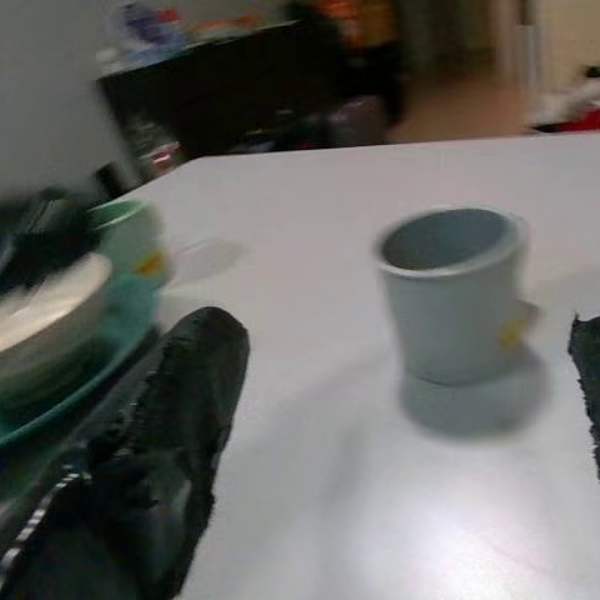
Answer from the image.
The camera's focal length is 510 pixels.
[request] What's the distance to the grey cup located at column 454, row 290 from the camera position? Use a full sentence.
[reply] The grey cup located at column 454, row 290 has a depth from the camera of 25.3 cm.
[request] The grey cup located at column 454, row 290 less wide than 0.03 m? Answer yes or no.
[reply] no
